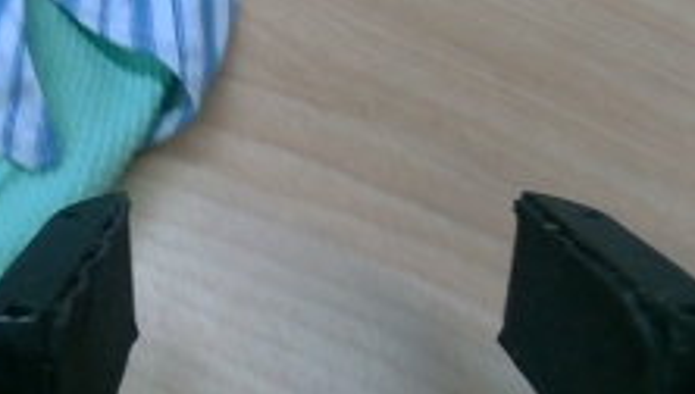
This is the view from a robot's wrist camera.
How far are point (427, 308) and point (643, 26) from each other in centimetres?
~8.9 cm

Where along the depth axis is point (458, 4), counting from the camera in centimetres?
~16.7 cm

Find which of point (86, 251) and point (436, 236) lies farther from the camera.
point (436, 236)

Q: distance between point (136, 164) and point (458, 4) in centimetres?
~8.5 cm

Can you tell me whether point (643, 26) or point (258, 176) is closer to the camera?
point (258, 176)

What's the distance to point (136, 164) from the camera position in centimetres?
~14.1 cm

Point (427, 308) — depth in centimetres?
~13.2 cm

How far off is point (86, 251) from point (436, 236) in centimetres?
~7.9 cm

